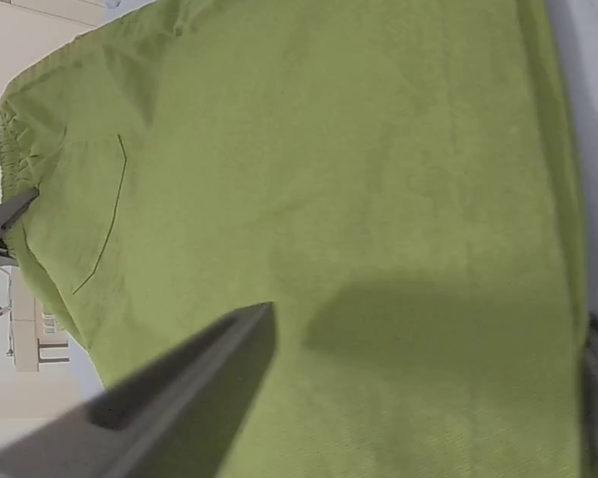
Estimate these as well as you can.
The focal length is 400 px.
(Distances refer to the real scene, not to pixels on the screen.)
Q: How much is the distance from the point at (354,78) to the point at (39,27)?
A: approximately 284.6 cm
Q: Tell me the distance between the camera and the point at (354,78).
A: approximately 10.6 cm
Q: If you measured from the camera, how much farther would the point at (297,24) be than the point at (544,170)?
A: approximately 6.0 cm
Q: From this vantage point, how far off is the point at (39,27)?
A: approximately 209.1 cm
Q: Figure out whether the point at (364,41) or the point at (247,37) is nearer the camera.
A: the point at (364,41)
